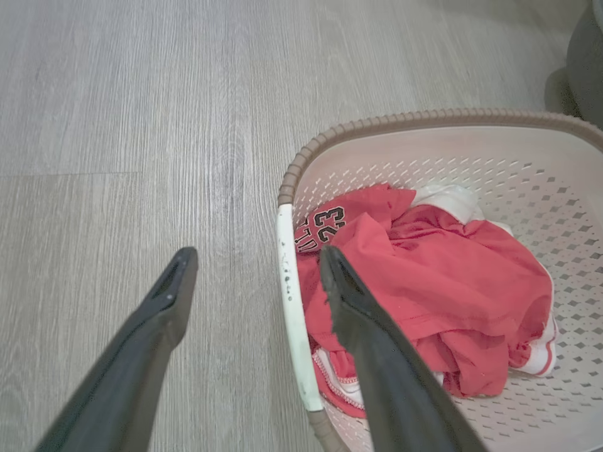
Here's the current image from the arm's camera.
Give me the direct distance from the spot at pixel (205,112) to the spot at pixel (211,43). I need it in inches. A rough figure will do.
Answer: 5 in
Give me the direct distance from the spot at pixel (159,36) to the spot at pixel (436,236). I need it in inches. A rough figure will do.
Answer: 18 in
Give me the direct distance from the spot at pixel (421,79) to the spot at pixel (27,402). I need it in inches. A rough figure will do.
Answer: 24 in
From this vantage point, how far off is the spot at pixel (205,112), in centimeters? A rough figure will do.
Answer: I'd say 38 cm.
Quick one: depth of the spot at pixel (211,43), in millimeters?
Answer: Around 417 mm.
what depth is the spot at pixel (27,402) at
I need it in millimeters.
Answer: 259 mm from the camera.
